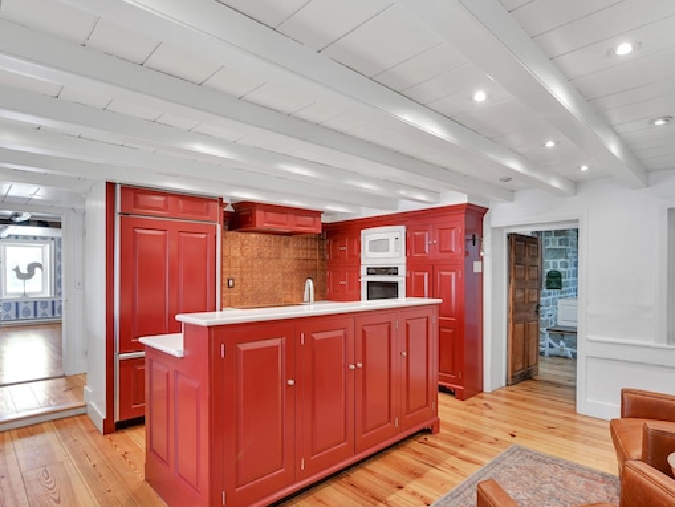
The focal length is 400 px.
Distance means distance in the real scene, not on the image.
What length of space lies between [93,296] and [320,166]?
2542 millimetres

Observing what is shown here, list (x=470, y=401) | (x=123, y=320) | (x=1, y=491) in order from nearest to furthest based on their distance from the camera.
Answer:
(x=1, y=491) < (x=123, y=320) < (x=470, y=401)

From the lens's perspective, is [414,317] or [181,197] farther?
[181,197]

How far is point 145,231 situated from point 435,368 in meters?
2.94

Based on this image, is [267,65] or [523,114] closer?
[267,65]

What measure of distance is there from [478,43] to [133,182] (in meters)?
3.25

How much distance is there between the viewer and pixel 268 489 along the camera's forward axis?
2.29 m

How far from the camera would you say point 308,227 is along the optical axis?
5281mm

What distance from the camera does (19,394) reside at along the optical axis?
4535 mm

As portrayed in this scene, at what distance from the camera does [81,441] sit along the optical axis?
345 cm

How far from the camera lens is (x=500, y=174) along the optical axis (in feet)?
12.0

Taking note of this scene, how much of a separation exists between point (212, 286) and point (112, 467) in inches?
71.6

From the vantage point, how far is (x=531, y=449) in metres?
3.14

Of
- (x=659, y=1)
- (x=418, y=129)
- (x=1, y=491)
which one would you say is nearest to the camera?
(x=659, y=1)

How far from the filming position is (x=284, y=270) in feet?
18.9

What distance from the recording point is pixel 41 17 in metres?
1.53

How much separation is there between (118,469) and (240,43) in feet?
9.79

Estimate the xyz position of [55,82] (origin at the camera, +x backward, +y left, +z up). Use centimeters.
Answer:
(-190, 124, 75)

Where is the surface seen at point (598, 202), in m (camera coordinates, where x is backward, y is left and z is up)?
(-3.94, -2.62, 0.51)

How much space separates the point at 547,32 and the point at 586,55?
29 cm

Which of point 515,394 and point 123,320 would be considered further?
point 515,394

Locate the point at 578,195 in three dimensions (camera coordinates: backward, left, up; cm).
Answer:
(-407, -249, 59)

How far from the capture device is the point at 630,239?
3719mm
